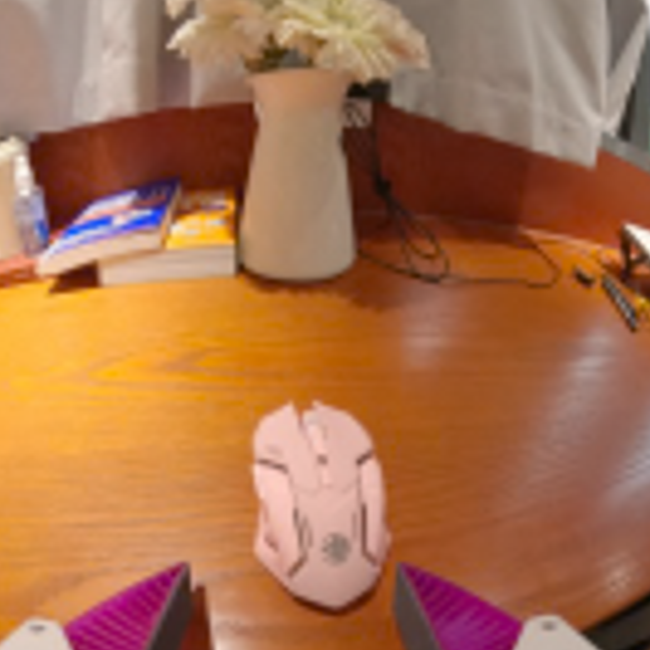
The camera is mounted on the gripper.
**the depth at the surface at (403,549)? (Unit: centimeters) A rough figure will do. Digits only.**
20

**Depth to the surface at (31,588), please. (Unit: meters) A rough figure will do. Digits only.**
0.15

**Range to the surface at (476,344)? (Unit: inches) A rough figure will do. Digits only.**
15

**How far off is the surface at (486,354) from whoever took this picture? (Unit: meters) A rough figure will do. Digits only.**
0.36

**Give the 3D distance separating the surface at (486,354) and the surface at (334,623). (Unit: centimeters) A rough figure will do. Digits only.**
26

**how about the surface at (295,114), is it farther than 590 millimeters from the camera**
No.

